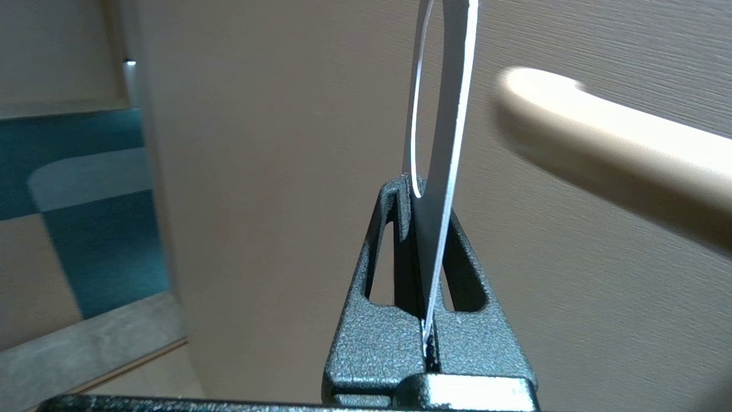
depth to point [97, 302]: 127 centimeters
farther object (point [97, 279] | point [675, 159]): point [97, 279]
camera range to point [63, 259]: 142 centimeters
